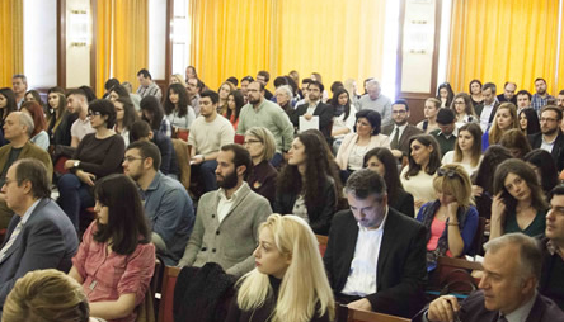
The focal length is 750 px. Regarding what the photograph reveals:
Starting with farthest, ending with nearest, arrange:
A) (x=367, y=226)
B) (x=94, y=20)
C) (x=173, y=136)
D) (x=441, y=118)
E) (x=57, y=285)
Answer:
(x=94, y=20), (x=173, y=136), (x=441, y=118), (x=367, y=226), (x=57, y=285)

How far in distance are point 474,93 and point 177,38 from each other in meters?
5.94

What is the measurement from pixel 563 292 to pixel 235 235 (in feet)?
6.04

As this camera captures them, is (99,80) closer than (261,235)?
No

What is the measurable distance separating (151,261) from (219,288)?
15.5 inches

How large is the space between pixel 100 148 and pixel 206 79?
923cm

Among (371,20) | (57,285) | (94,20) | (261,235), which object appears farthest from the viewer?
(371,20)

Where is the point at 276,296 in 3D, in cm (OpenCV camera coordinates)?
(-2, 56, 309)

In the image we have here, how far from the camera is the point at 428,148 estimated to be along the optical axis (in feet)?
18.3

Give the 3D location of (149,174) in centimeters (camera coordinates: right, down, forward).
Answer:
(-86, 9, 487)

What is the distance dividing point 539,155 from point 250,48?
1053 centimetres

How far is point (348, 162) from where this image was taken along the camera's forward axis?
699 centimetres

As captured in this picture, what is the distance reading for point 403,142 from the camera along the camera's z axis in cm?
772

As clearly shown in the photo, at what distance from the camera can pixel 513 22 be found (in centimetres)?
1462

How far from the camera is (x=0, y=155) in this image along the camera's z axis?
5.97m

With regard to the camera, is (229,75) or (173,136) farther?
(229,75)

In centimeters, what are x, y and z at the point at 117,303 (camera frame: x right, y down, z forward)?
(-77, 67, 349)

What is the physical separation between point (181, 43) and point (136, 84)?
1.64m

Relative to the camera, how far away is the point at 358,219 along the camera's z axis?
3.82m

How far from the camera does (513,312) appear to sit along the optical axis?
259 centimetres

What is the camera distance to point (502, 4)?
14.6 meters

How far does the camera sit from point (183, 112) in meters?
9.46

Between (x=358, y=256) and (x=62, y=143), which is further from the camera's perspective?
(x=62, y=143)
